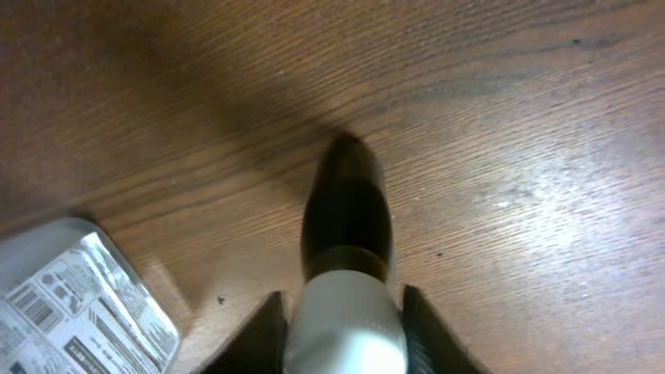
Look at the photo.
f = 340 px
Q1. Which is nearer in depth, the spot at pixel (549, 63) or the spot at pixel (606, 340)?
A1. spot at pixel (549, 63)

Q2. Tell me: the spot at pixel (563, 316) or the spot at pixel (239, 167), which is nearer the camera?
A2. spot at pixel (239, 167)

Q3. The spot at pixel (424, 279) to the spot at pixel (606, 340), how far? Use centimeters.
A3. 12.8

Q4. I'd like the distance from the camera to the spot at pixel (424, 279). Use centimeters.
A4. 20.2

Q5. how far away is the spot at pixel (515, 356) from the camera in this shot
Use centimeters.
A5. 22.3

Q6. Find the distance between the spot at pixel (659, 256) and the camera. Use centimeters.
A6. 18.7

